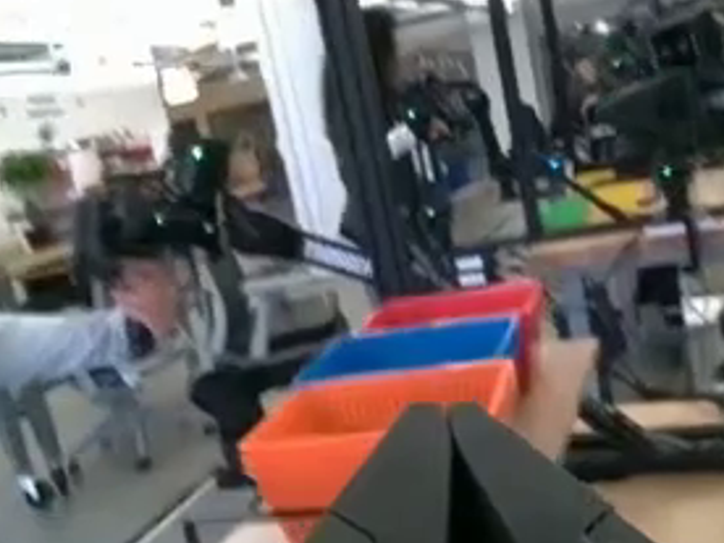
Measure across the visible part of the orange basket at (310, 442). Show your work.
True span ≈ 16.7 cm
Opposite edges: (254, 478), (484, 362)
Span in pixels = sqrt((484 - 254)^2 + (478 - 362)^2) = 258 px
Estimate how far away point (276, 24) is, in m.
3.755
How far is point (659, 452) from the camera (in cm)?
82.3
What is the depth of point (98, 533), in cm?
284.4
